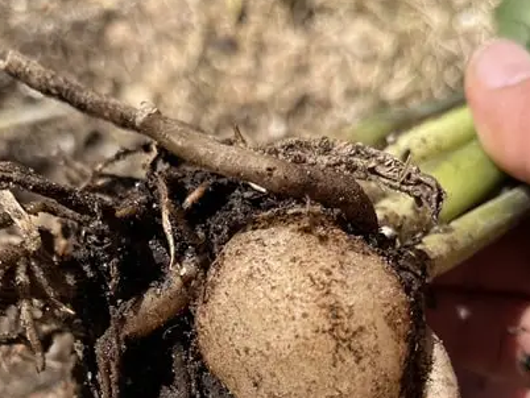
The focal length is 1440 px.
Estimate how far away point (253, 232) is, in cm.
23.1
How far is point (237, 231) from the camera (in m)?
0.234
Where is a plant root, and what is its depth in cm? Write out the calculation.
Pixel: (203, 146)
Edges: (0, 65), (375, 215)
Size in the image = sqrt((375 - 0)^2 + (215 - 65)^2) = 404 px
Physical size ≈ 6.3 cm
Depth = focal length * physical size / size in the image = 1440 * 6.3 / 404 = 22.5 cm
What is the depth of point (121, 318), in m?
0.232
